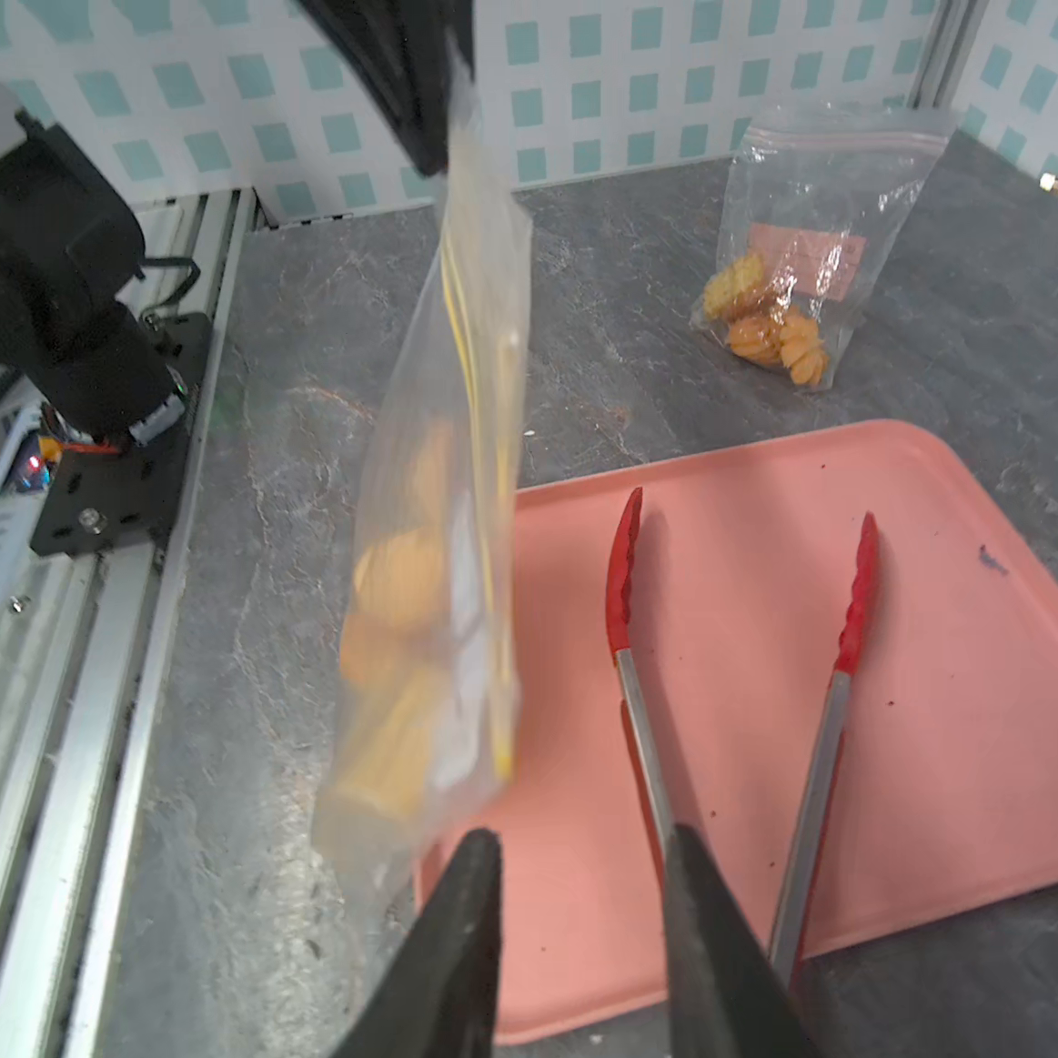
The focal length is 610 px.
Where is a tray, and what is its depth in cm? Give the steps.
Pixel: (1019, 775)
Endpoints: (710, 453), (857, 943)
Span in the image = sqrt((857 - 710)^2 + (943 - 453)^2) = 512 px
Actual span ≈ 22.4 cm
Distance = focal length * actual span / span in the image = 610 * 22.4 / 512 = 26.7 cm
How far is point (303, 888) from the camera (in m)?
0.238
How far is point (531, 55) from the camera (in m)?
0.574
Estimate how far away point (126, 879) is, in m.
0.242
